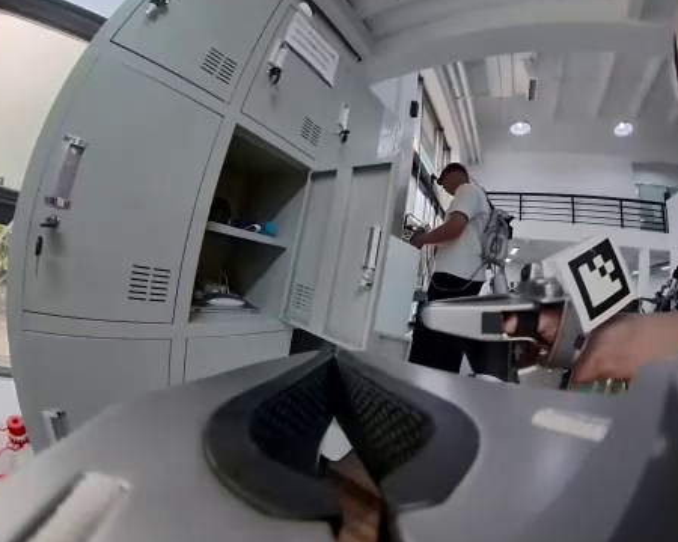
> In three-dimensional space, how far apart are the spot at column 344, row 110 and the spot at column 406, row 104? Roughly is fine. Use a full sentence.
Measured point to point, the spot at column 344, row 110 and the spot at column 406, row 104 are 2088 mm apart.
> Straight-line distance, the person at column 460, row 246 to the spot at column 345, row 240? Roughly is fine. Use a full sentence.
From the person at column 460, row 246 to the spot at column 345, row 240 it is 877 mm.
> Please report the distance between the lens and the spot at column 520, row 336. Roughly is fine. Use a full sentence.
The camera's distance to the spot at column 520, row 336 comes out to 169 mm.
